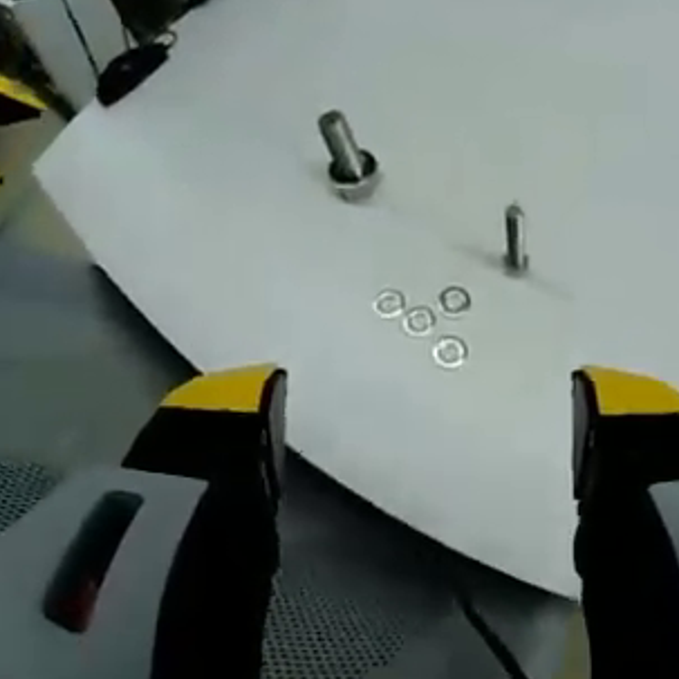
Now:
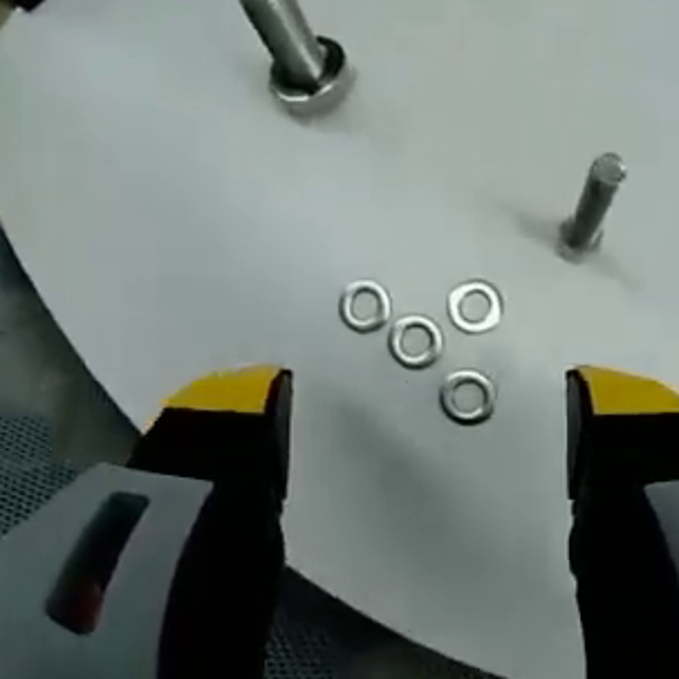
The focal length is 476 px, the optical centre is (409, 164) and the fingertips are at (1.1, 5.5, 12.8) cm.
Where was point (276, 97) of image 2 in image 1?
[331, 185]
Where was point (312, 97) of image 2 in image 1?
[356, 186]
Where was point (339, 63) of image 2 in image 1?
[373, 167]
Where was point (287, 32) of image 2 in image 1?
[345, 148]
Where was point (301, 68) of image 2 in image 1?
[351, 168]
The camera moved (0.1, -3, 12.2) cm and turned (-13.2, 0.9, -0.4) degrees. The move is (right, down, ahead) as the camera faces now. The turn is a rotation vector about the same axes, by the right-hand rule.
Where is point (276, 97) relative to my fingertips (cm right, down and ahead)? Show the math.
Match in image 1: (331, 185)
Lens distortion: too large to triangulate
Estimated depth ≈ 19.9 cm
Right of the camera ≈ -5.7 cm
Down from the camera ≈ -2.9 cm
From the fingertips = (right, down, depth) - fingertips = (-5.7, -2.9, 19.9) - (1.1, 5.5, 12.8) = (-6.8, -8.4, 7.1) cm
If I closed now, would that point be between the fingertips? no
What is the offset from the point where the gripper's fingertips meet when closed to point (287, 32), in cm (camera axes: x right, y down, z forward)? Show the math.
Match in image 1: (345, 148)
Lens distortion: too large to triangulate
Estimated depth ≈ 17.2 cm
Right of the camera ≈ -4.6 cm
Down from the camera ≈ -5.1 cm
From the fingertips = (right, down, depth) - fingertips = (-4.6, -5.1, 17.2) - (1.1, 5.5, 12.8) = (-5.7, -10.6, 4.4) cm
If I closed now, would that point be between the fingertips? no
